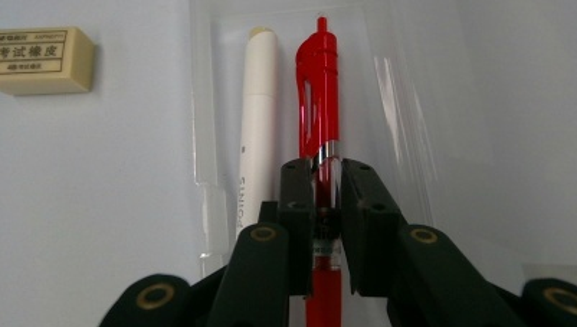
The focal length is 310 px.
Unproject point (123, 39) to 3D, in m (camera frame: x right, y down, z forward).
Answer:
(-0.070, -0.053, 0.133)

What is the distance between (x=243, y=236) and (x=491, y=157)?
10.3cm

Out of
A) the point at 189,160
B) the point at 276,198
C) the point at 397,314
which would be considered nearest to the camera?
the point at 397,314

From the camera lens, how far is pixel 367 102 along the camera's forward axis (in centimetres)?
12.4

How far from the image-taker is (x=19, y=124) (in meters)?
0.126

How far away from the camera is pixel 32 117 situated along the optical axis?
0.126 metres

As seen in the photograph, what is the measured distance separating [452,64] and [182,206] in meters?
0.122

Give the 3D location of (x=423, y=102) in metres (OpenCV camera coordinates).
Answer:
(0.054, -0.024, 0.123)

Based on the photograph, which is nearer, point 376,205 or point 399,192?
point 376,205

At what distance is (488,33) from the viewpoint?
0.129 m

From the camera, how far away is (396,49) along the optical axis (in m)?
0.128

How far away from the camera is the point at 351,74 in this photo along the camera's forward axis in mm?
126

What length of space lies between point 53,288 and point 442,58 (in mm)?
172

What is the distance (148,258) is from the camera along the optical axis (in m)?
0.114

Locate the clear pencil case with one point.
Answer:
(406,97)

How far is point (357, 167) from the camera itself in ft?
0.284

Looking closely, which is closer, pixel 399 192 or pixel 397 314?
pixel 397 314

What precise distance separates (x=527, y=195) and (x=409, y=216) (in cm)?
4.5
